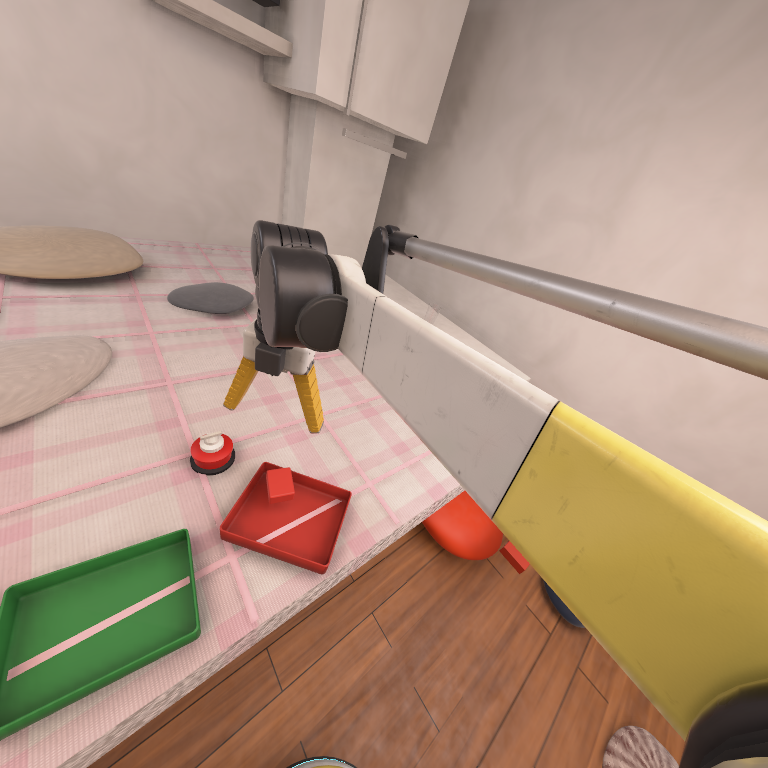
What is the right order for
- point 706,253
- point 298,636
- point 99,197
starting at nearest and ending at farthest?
point 298,636 < point 706,253 < point 99,197

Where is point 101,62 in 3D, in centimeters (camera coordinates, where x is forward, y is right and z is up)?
(160.5, -152.6, 173.7)

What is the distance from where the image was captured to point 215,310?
4.444 feet

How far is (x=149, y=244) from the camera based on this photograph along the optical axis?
173.0 centimetres

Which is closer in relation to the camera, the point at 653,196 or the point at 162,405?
the point at 162,405

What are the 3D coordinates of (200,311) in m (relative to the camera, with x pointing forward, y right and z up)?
(1.345, -0.831, 0.328)

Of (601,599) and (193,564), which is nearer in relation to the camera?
(601,599)

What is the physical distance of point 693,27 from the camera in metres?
1.387

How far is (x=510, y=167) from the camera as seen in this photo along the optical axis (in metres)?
2.098

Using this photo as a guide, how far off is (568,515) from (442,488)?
937 millimetres

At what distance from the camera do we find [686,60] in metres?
1.421

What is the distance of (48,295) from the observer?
1160mm

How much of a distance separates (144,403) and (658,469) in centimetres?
115.8

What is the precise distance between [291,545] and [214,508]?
0.212 m

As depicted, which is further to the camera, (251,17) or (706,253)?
(251,17)

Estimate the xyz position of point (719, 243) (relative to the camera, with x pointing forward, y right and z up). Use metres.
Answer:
(1.460, 1.649, 0.691)

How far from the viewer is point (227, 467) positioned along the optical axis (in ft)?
2.683

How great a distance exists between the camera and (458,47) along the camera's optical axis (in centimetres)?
219.6

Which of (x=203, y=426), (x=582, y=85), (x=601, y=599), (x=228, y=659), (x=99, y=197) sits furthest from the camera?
(x=99, y=197)

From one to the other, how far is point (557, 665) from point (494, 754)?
434 millimetres

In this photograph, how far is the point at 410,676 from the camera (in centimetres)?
107.2

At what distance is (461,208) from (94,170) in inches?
98.20

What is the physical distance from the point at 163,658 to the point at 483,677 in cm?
116.2
